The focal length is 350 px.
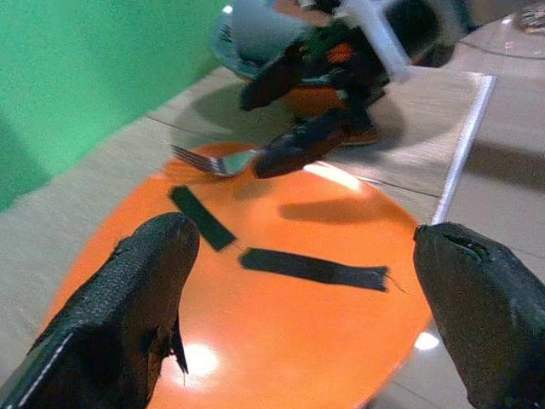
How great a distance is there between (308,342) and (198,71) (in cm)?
37.8

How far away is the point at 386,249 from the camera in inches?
8.47

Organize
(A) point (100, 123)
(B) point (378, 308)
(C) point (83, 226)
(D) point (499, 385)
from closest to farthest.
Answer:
(D) point (499, 385) → (B) point (378, 308) → (C) point (83, 226) → (A) point (100, 123)

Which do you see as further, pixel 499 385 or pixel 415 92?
pixel 415 92

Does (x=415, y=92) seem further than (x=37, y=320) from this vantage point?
Yes

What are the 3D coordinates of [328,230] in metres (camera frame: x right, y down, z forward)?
(0.035, 0.016, 0.237)

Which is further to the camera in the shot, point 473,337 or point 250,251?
point 250,251

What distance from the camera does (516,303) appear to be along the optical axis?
0.206ft

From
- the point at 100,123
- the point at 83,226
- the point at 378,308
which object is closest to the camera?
the point at 378,308

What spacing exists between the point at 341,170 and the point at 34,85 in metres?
0.27

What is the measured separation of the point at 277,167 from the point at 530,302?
17.5 centimetres

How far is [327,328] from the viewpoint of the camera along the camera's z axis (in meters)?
0.19

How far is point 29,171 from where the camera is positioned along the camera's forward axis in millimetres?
318

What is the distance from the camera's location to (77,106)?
1.102 feet

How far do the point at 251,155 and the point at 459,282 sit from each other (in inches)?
9.01

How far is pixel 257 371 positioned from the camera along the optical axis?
181 millimetres

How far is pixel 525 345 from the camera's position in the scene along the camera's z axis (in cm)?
6.1

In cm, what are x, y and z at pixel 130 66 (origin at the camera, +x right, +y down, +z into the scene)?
(-15.5, -15.0, 37.0)

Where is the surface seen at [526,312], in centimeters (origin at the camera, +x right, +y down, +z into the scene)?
(4.4, 1.9, 6.1)

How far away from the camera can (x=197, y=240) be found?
10.0cm

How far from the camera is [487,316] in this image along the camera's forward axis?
0.227 feet

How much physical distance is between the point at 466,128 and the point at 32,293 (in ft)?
1.23
